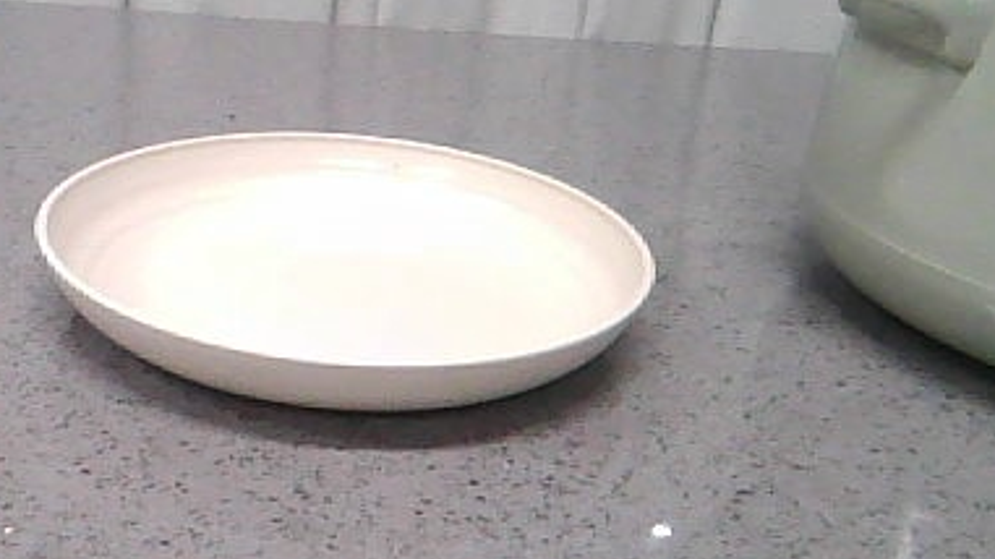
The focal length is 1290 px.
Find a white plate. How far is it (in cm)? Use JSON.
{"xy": [319, 270], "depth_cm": 44.2}
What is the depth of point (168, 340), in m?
0.344
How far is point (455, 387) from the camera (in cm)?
34.4
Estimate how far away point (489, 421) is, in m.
0.368
